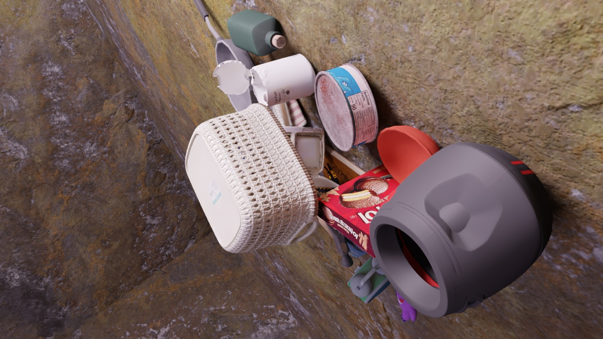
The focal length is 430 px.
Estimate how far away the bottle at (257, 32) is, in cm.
77.9
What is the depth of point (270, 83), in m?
0.73
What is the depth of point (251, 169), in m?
0.66
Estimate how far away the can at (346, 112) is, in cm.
67.7
